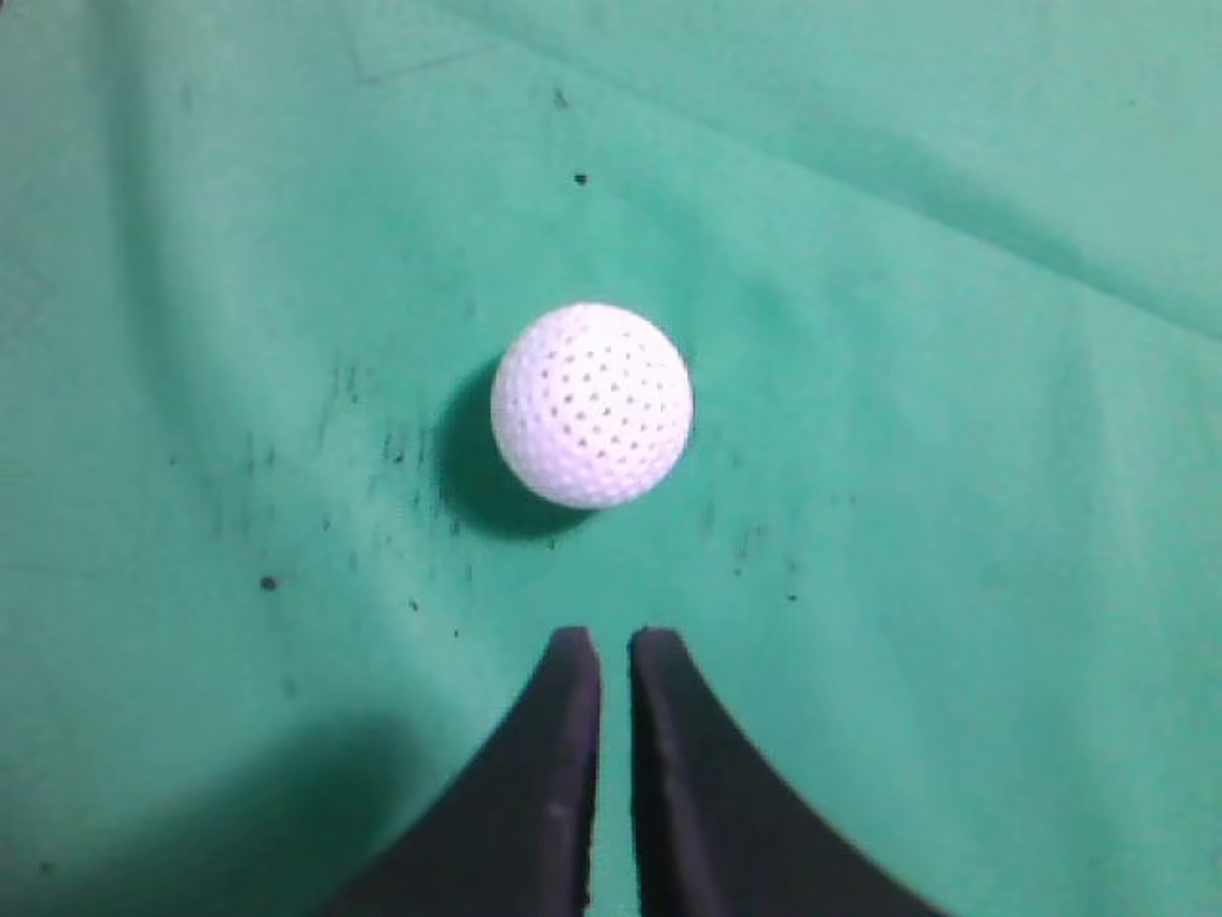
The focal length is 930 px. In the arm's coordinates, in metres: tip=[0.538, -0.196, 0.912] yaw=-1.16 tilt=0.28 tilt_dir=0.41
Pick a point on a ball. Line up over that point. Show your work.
Ball: at (592, 405)
Spot straight below the gripper: (600, 509)
Error right in the picture ≈ -0.001 m
Error up in the picture ≈ 0.020 m
Picture right, in the arm's axes = (cos(yaw), sin(yaw)) = (cos(-1.16), sin(-1.16)) = (0.399, -0.917)
Picture up, in the arm's axes = (-sin(yaw), cos(yaw)) = (0.917, 0.399)
Move = error right * picture right + error up * picture up = -0.001 * (0.399, -0.917) + 0.020 * (0.917, 0.399) = (0.018, 0.009) m
New position = tip + move = (0.538, -0.196) + (0.018, 0.009) = (0.556, -0.187) m
Distance to move = sqrt(0.018^2 + 0.009^2) = 0.02012 m
Lined up to begin with (within 0.02 m)? 0.02012 >= 0.02, so no
